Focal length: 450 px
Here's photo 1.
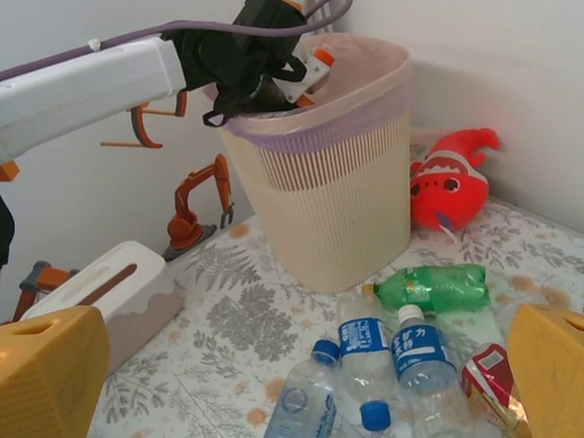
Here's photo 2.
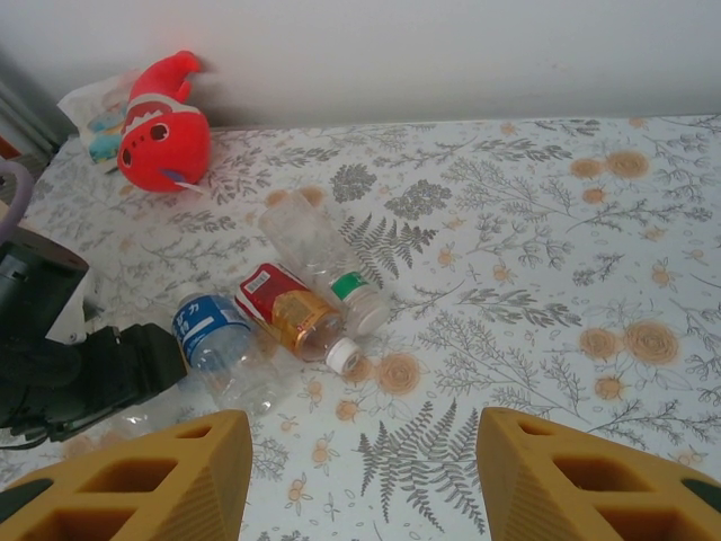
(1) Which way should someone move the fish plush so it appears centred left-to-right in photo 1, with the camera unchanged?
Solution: Left
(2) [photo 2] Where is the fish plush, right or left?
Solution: Left
